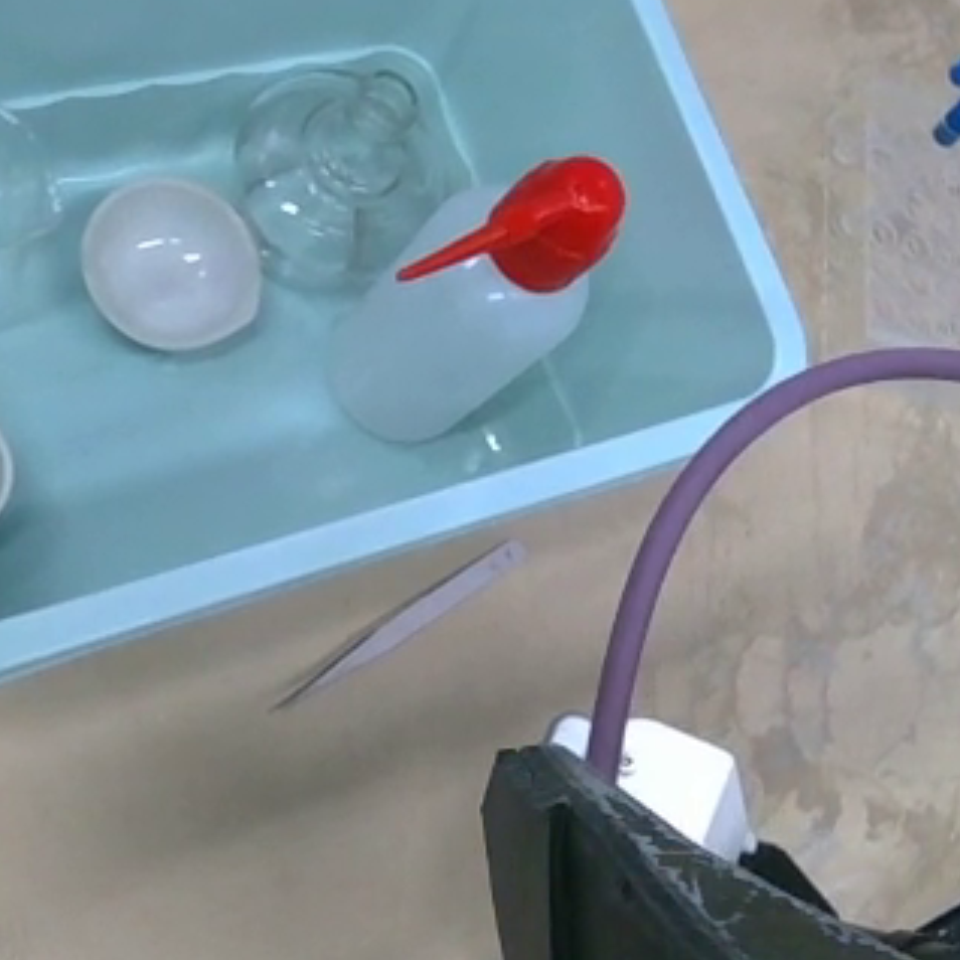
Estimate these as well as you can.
how wide is the smaller bowl at (173,279), more than 0.03 m?
1) Yes
2) No
1)
What's the straight distance from the squeeze bottle at (466,318) over to the smaller bowl at (173,279)?
1) 0.23 m
2) 0.12 m
3) 0.16 m
2)
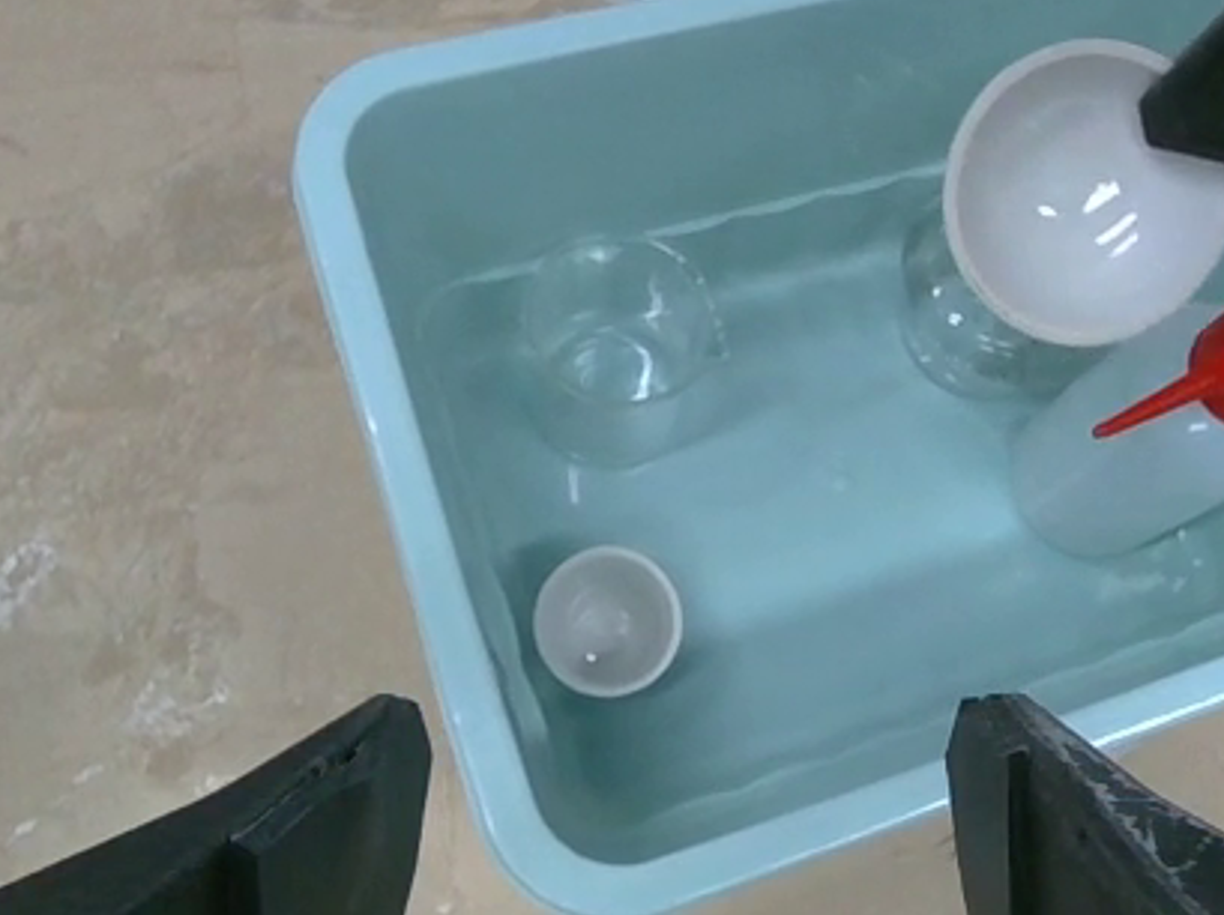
What's the straight distance from the white bowl at (1093,219) over to the smaller bowl at (609,608)?
1) 0.19 m
2) 0.09 m
1)
